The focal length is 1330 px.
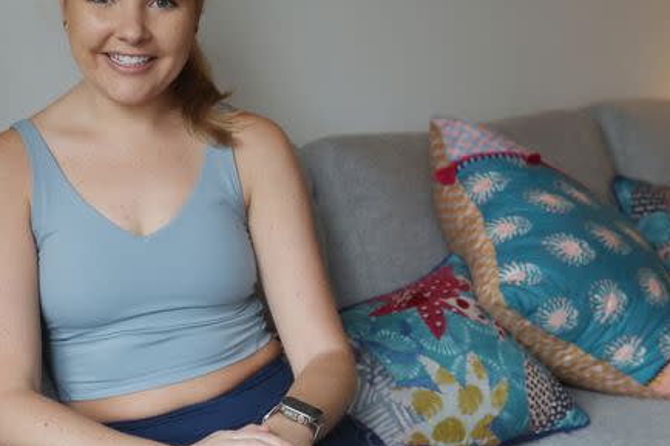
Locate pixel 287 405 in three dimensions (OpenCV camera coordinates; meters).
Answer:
(-0.06, 0.22, 1.59)

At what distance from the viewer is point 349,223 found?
7.32ft

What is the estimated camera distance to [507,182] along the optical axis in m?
2.29

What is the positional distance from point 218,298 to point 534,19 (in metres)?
1.49

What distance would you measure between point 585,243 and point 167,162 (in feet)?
2.74

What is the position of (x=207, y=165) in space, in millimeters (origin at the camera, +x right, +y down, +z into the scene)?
(-166, -75, 1738)

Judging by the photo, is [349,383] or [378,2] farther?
[378,2]

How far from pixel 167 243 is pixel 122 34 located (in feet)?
0.85

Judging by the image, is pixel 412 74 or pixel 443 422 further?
pixel 412 74

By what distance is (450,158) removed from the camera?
7.70ft

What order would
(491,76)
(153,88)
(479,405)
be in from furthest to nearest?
(491,76)
(479,405)
(153,88)

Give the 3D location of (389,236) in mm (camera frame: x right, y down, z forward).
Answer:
(94, 24, 2270)

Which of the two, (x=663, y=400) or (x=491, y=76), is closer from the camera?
(x=663, y=400)

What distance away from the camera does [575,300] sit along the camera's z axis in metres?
2.17

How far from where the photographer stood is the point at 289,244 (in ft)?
5.81

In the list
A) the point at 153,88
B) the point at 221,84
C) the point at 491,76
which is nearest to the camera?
the point at 153,88

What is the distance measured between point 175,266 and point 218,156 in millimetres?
174

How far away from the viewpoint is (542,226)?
7.30 ft

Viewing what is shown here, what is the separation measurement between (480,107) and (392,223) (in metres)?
0.66

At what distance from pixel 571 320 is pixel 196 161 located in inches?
29.6

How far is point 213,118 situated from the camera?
70.0 inches

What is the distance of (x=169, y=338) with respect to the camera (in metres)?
1.67

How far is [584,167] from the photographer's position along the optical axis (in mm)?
2724
